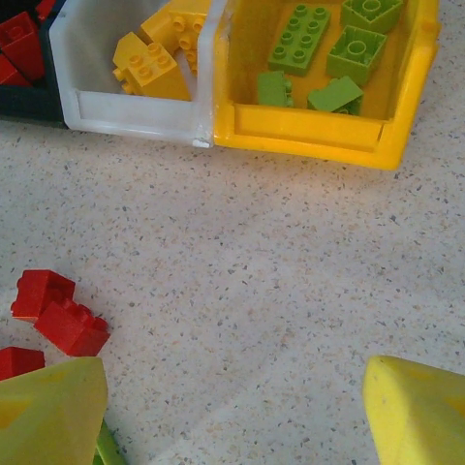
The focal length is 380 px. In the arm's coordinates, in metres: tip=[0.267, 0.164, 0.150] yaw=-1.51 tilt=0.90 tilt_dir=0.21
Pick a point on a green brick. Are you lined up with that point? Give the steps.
Green brick: at (292, 55)
Where the gripper would land if lowered vertically: (277, 395)
Gap right in the picture ≈ 0.027 m
Gap up in the picture ≈ 0.242 m
Picture right, in the arm's axes = (cos(yaw), sin(yaw)) = (cos(-1.51), sin(-1.51)) = (0.061, -0.998)
Picture up, in the arm's axes = (-sin(yaw), cos(yaw)) = (0.998, 0.061)
Move = gap right × picture right + gap up × picture up = 0.027 × (0.061, -0.998) + 0.242 × (0.998, 0.061) = (0.243, -0.012) m
Goal = tip + move = (0.267, 0.164) + (0.243, -0.012) = (0.510, 0.152) m
Distance to move = √(0.243² + (-0.012)²) = 0.243 m
Lined up (within 0.02 m)? 0.243 ≥ 0.02, so no
